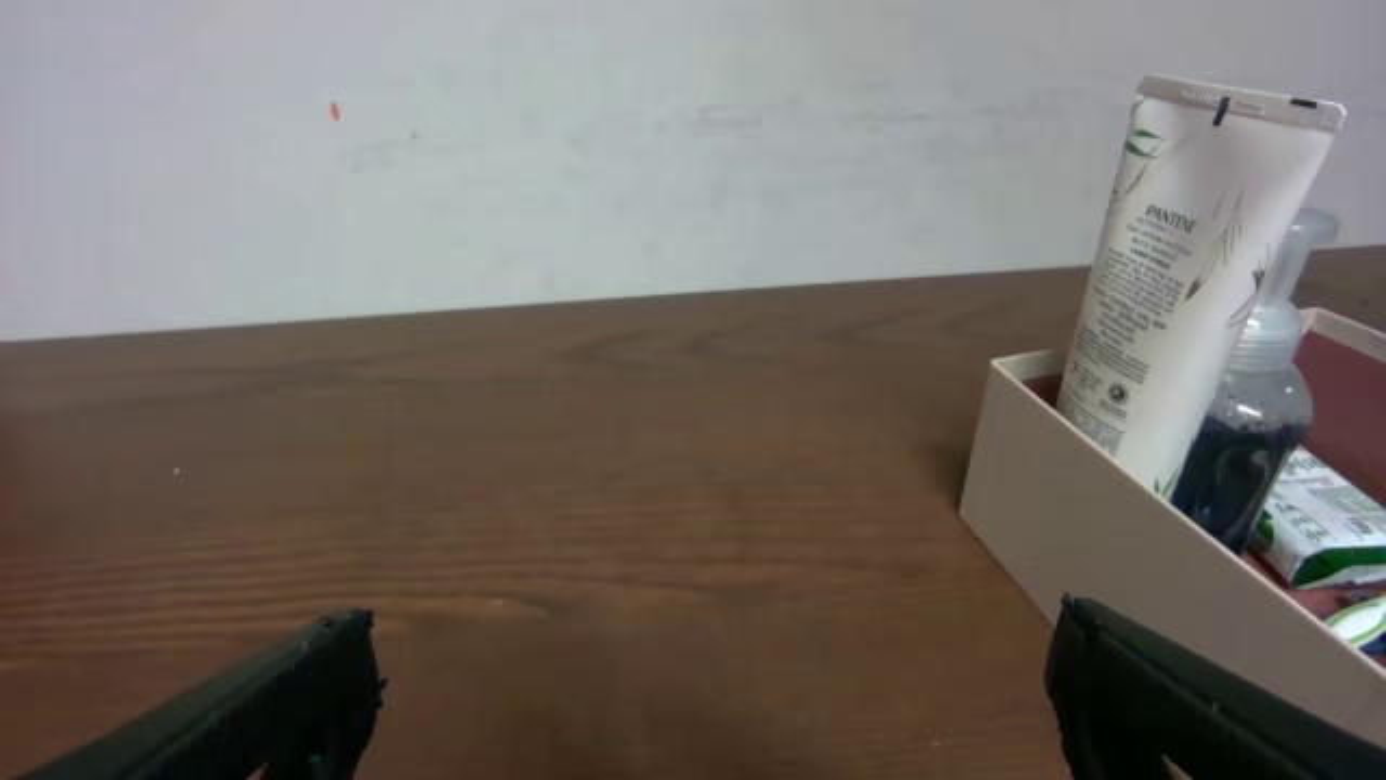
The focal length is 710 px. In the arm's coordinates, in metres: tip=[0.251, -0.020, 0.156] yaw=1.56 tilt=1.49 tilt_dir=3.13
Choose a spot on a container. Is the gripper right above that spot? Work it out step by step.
Container: at (1083, 521)
Where the gripper would land: below the picture
Offset right in the picture ≈ 0.149 m
Offset up in the picture ≈ 0.143 m
Picture right, in the arm's axes = (cos(yaw), sin(yaw)) = (cos(1.56), sin(1.56)) = (0.011, 1.000)
Picture up, in the arm's axes = (-sin(yaw), cos(yaw)) = (-1.000, 0.011)
Move = offset right × picture right + offset up × picture up = 0.149 × (0.011, 1.000) + 0.143 × (-1.000, 0.011) = (-0.141, 0.151) m
Target = tip + move = (0.251, -0.020) + (-0.141, 0.151) = (0.110, 0.131) m
Distance to move = √((-0.141)² + 0.151²) = 0.207 m
Lined up (within 0.02 m)? 0.207 ≥ 0.02, so no
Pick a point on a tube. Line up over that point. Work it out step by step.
Tube: at (1172, 282)
Where the gripper would land: below the picture
Offset right in the picture ≈ 0.162 m
Offset up in the picture ≈ 0.159 m
Picture right, in the arm's axes = (cos(yaw), sin(yaw)) = (cos(1.56), sin(1.56)) = (0.011, 1.000)
Picture up, in the arm's axes = (-sin(yaw), cos(yaw)) = (-1.000, 0.011)
Move = offset right × picture right + offset up × picture up = 0.162 × (0.011, 1.000) + 0.159 × (-1.000, 0.011) = (-0.157, 0.164) m
Target = tip + move = (0.251, -0.020) + (-0.157, 0.164) = (0.094, 0.144) m
Distance to move = √((-0.157)² + 0.164²) = 0.227 m
Lined up to begin with (within 0.02 m)? 0.227 ≥ 0.02, so no
